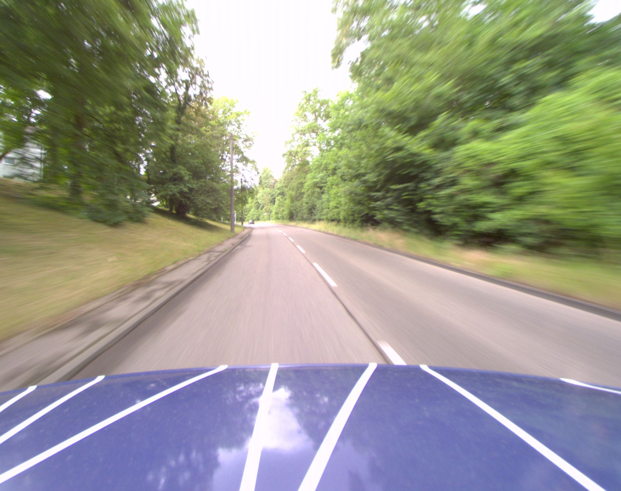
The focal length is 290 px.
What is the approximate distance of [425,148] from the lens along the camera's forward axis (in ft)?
33.4

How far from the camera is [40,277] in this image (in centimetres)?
518

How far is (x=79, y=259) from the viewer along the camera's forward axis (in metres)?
6.68

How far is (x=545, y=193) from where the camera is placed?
7.66 metres

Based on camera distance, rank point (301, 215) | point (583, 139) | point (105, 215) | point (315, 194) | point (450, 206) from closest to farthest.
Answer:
1. point (583, 139)
2. point (450, 206)
3. point (105, 215)
4. point (315, 194)
5. point (301, 215)

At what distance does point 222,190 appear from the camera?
80.6 ft

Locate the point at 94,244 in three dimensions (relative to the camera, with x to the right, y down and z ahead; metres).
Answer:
(-6.49, -0.02, 7.98)

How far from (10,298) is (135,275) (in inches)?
110

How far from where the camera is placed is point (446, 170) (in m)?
9.64

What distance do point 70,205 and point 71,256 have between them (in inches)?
237

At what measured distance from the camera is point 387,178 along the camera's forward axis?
12776mm

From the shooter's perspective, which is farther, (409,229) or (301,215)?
(301,215)

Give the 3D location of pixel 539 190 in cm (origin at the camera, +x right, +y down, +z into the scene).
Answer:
(552, -138, 778)

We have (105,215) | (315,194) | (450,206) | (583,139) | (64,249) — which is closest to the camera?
(64,249)

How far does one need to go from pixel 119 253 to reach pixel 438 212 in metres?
10.1

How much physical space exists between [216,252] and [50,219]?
629 centimetres

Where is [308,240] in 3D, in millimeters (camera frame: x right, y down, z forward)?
(-255, -385, 19538)

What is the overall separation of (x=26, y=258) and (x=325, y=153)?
35.4 meters

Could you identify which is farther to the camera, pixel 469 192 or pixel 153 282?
pixel 469 192

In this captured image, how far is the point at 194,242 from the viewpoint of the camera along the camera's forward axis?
14587 millimetres

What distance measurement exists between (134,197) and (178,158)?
1054 centimetres

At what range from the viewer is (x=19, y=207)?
8140mm

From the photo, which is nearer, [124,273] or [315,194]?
[124,273]
